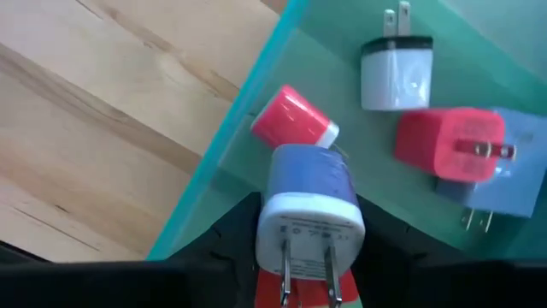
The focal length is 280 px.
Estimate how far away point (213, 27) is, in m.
0.145
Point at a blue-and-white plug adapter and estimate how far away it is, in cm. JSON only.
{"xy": [309, 198], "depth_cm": 7.5}
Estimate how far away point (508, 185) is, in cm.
14.3
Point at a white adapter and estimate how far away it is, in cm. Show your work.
Position in the image: (394, 74)
Edges: (361, 56), (432, 56)
Span in the image = 432 − 361 = 71 px
True span ≈ 3.3 cm
Distance = focal length × true span ÷ span in the image = 280 × 3.3 ÷ 71 = 13.0 cm
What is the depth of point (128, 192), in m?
0.155
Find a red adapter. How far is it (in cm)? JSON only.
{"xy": [451, 145], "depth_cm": 12.7}
